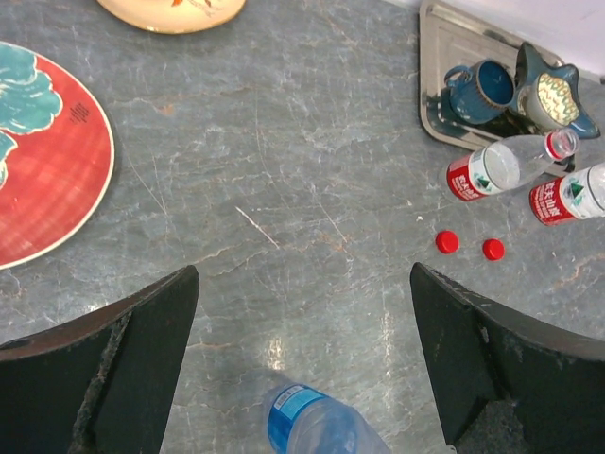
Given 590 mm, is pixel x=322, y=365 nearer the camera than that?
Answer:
Yes.
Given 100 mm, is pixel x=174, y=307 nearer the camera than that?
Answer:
No.
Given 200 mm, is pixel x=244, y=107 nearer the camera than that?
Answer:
No.
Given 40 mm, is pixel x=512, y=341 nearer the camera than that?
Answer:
No.
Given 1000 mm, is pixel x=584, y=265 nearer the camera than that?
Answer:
Yes.
